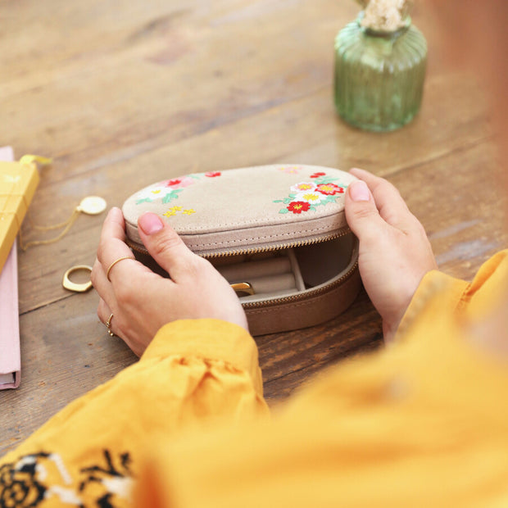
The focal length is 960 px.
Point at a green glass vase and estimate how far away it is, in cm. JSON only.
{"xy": [379, 75], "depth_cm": 84.9}
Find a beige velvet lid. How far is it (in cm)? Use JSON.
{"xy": [246, 207], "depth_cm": 66.9}
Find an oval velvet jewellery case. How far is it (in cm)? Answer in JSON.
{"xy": [264, 238], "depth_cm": 66.0}
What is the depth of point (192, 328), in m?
0.585
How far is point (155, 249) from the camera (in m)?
0.651
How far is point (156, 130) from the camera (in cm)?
89.3
